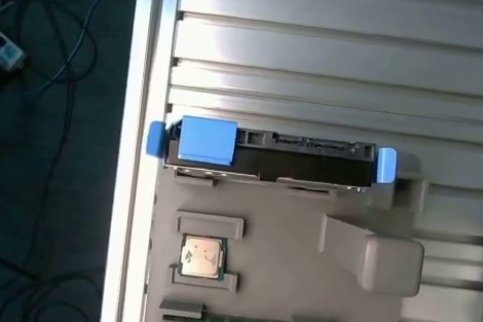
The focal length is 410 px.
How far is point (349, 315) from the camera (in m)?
0.35
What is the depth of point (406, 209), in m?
0.33
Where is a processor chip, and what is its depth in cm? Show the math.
Location: (201, 253)
Edge pixels: (180, 254), (224, 260)
Apparent span = √((224 − 180)² + (260 − 254)²) = 44 px
Actual span ≈ 3.7 cm
Distance from the camera = focal length × actual span ÷ apparent span = 410 × 3.7 ÷ 44 = 34.5 cm
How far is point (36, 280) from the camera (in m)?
1.21
